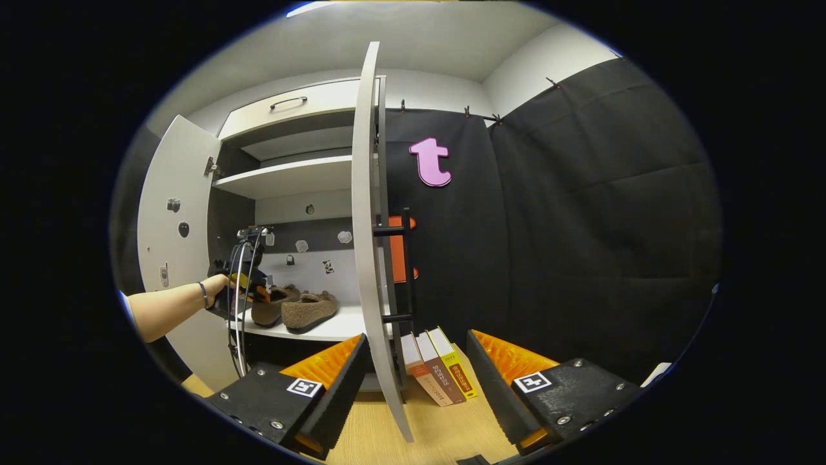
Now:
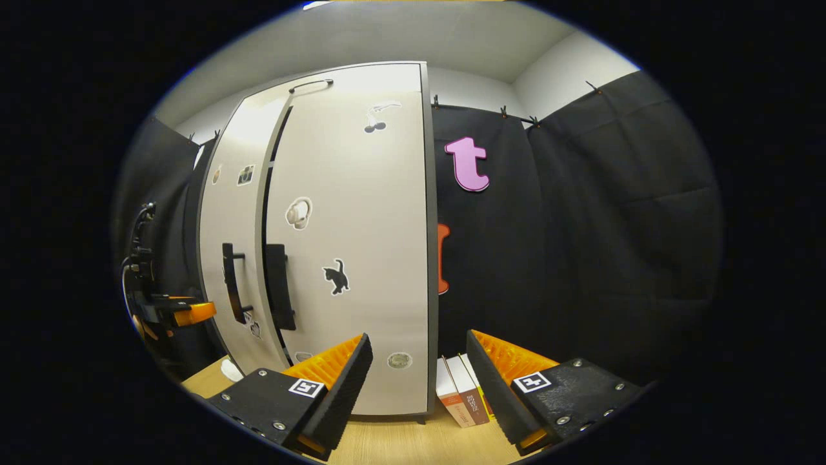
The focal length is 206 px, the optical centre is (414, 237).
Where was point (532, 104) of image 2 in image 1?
[499, 101]
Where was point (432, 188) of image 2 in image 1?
[383, 184]
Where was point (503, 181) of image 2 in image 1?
[464, 176]
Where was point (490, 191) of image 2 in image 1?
[452, 185]
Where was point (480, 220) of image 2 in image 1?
[442, 212]
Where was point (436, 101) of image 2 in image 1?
[403, 105]
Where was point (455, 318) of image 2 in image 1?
[424, 303]
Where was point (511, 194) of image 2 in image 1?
[472, 188]
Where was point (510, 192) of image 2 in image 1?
[471, 185]
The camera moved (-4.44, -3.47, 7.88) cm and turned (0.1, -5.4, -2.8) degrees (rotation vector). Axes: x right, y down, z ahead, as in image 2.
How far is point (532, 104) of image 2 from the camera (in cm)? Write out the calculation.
Same point in image 1: (499, 101)
Lens distortion: too large to triangulate
Estimated depth ~ 113.5 cm
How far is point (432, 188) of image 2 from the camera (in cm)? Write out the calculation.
Same point in image 1: (383, 184)
Lens distortion: too large to triangulate
Estimated depth ~ 29.4 cm
